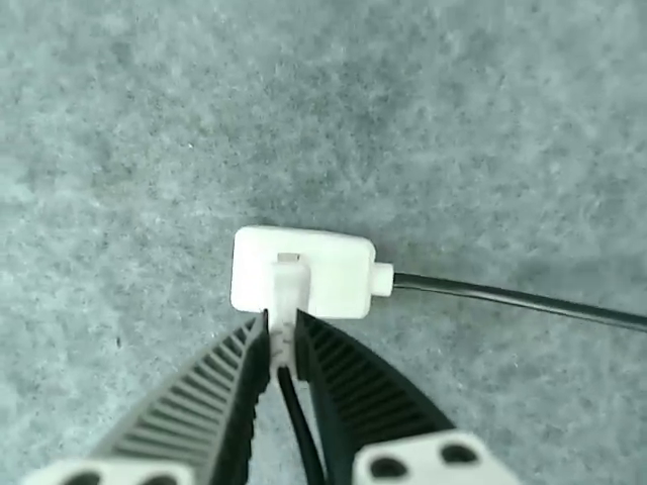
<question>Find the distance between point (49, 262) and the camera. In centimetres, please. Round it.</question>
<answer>17</answer>
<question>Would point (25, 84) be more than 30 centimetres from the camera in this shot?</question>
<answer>No.</answer>
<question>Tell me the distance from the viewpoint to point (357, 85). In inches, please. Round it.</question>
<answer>6</answer>
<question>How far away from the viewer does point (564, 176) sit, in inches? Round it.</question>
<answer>6</answer>
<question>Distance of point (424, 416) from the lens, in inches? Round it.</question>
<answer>3</answer>
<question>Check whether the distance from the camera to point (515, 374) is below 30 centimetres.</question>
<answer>Yes.</answer>
